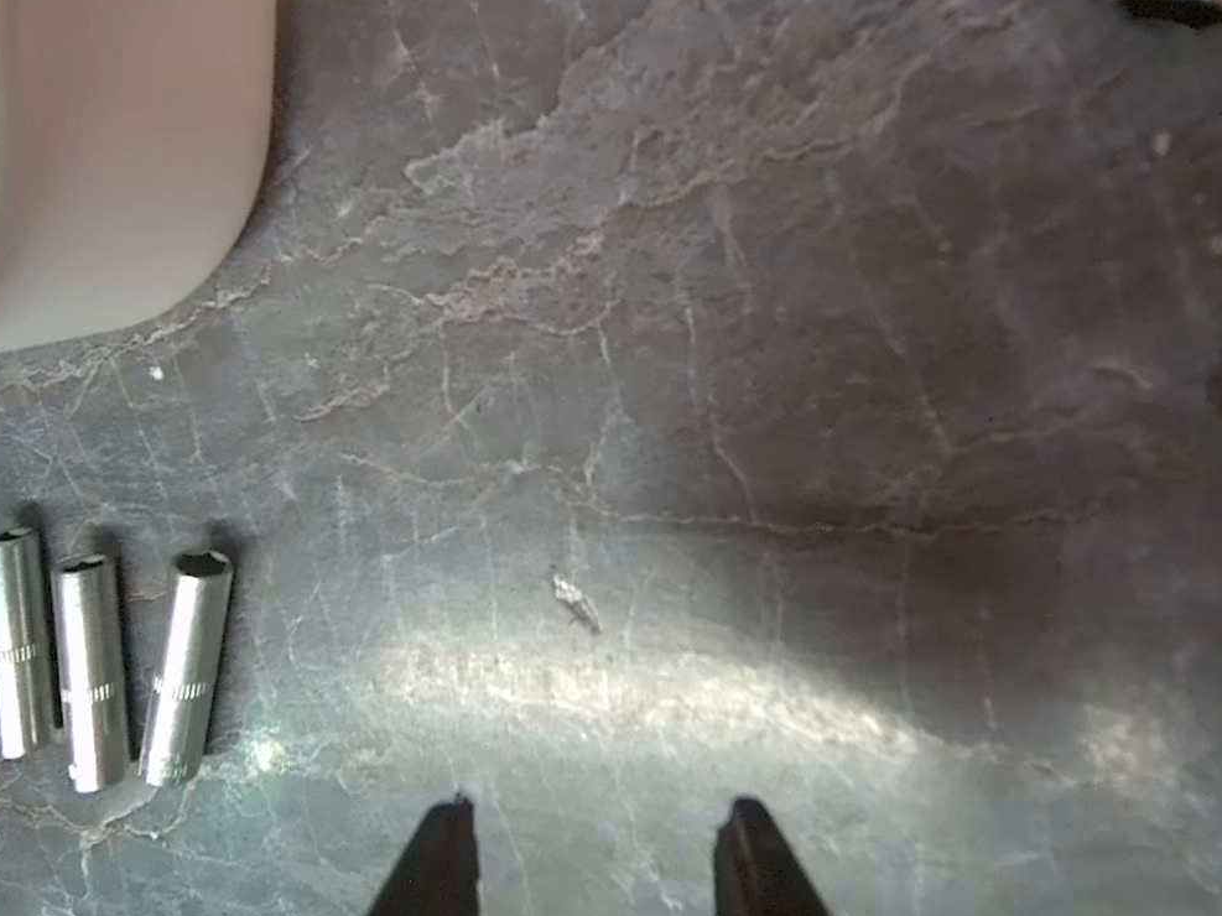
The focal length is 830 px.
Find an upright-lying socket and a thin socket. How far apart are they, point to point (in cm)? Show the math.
Upright-lying socket: pixel (91, 577), depth ≈ 17.6 cm
Thin socket: pixel (206, 572), depth ≈ 16.5 cm
Offset across the image ≈ 3.0 cm
Depth offset = 17.6 − 16.5 = 1.1 cm
Distance = √(offset across the image² + depth offset²) = √(3.0² + 1.1²) = 3.2 cm
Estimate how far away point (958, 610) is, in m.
0.125
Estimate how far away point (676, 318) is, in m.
0.134
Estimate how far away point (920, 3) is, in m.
0.117
